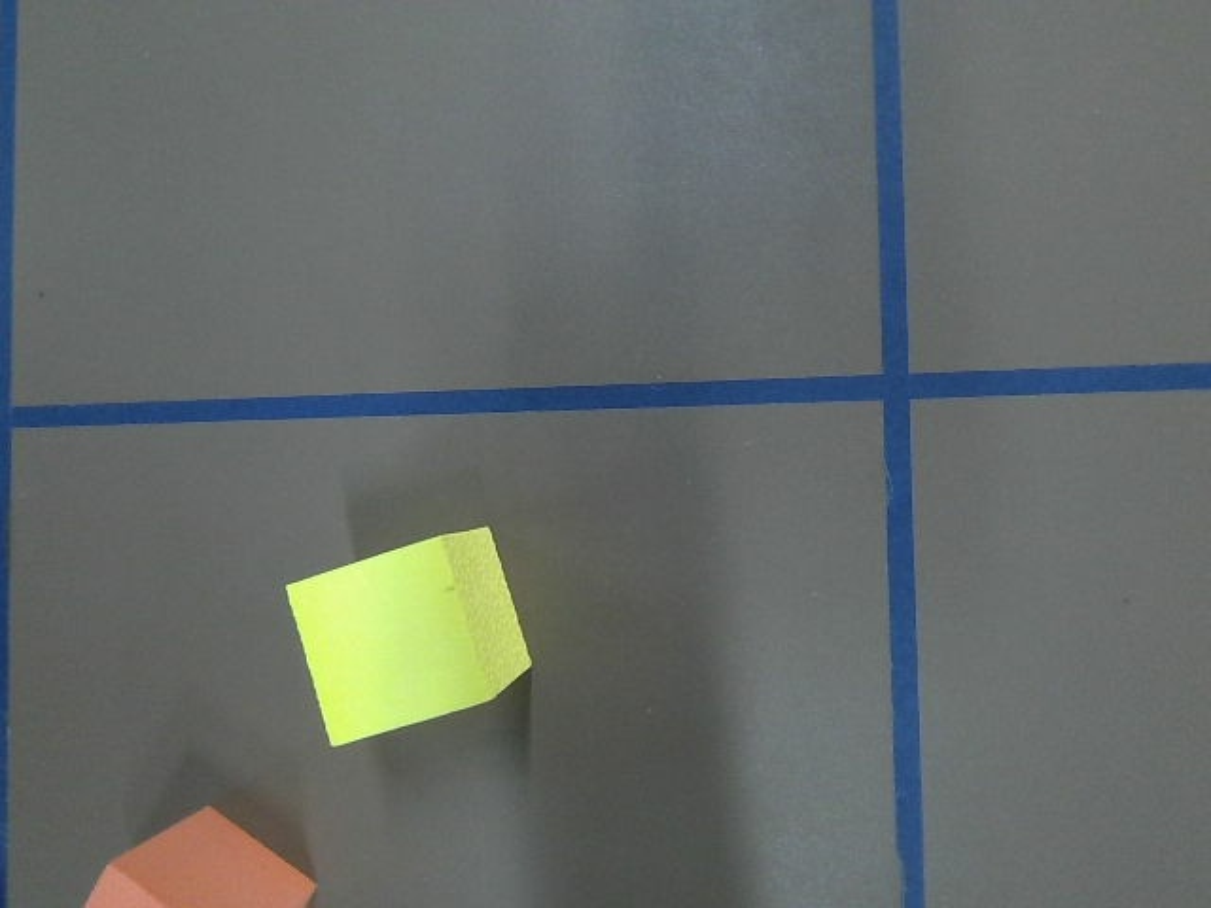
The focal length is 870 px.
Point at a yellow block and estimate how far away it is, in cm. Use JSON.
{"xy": [409, 634], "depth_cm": 30.4}
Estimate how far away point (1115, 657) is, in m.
0.327
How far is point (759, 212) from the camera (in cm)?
34.9
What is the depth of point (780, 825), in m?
0.345
